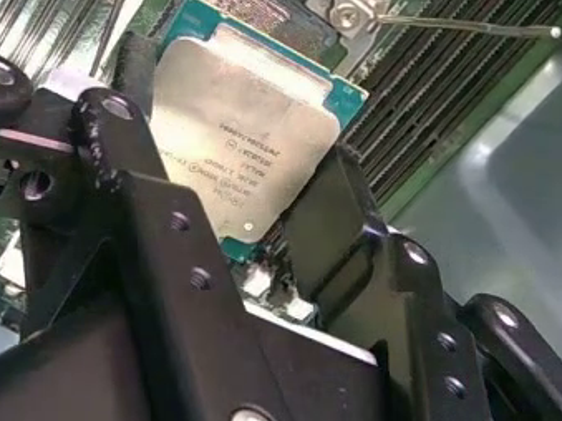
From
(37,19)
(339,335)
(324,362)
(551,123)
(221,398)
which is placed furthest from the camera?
(551,123)

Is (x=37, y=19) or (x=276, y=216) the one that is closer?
(x=276, y=216)

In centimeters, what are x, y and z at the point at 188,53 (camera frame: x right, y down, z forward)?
(-1.9, -3.2, 13.0)

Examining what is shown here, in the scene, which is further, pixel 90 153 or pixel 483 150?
pixel 483 150

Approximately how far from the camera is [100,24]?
0.676ft

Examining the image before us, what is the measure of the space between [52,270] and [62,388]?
0.038 meters

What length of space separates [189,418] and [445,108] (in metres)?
0.197

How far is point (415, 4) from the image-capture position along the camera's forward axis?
21.9 cm

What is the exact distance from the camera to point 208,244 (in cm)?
8.5

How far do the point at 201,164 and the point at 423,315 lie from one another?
61mm

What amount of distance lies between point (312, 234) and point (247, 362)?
0.072 meters

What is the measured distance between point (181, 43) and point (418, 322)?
6.9cm

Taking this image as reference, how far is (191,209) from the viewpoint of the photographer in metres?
0.090

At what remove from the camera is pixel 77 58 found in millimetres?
211

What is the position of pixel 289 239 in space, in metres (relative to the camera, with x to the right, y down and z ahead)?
(0.002, 0.006, 0.150)

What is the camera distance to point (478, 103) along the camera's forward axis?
0.778 ft

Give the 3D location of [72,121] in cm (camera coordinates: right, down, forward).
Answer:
(-3.5, -1.5, 10.6)

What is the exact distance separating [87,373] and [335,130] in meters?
0.090

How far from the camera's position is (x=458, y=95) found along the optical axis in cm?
23.6

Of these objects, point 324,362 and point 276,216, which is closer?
point 324,362

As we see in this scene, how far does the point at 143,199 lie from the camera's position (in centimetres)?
8.5

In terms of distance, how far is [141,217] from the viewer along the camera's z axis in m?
0.082

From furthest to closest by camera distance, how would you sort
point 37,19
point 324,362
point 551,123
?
point 551,123
point 37,19
point 324,362
